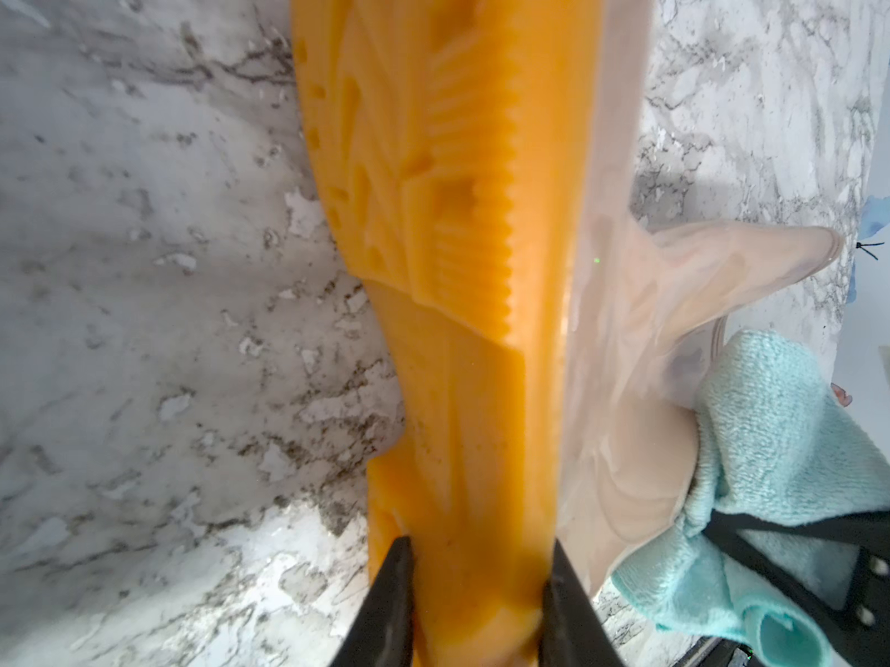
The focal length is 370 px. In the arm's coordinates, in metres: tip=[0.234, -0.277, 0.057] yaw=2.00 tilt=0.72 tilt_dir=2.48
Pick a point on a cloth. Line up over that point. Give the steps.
Cloth: pixel (792, 466)
Going straight down, the gripper lands at: (465, 551)
Error right in the image ≈ 0.166 m
Error up in the image ≈ -0.017 m (measured in the arm's xy plane; from this camera angle, the point appears above the landing spot)
Image right, in the arm's axes = (cos(yaw), sin(yaw)) = (cos(2.00), sin(2.00)) = (-0.416, 0.909)
Image up, in the arm's axes = (-sin(yaw), cos(yaw)) = (-0.909, -0.416)
Move = error right · image right + error up · image up = 0.166 · (-0.416, 0.909) + (-0.017) · (-0.909, -0.416) = (-0.054, 0.158) m
Target = tip + move = (0.234, -0.277) + (-0.054, 0.158) = (0.180, -0.119) m
Length of the move = √((-0.054)² + 0.158²) = 0.167 m
Already lined up (within 0.02 m)? 0.167 ≥ 0.02, so no
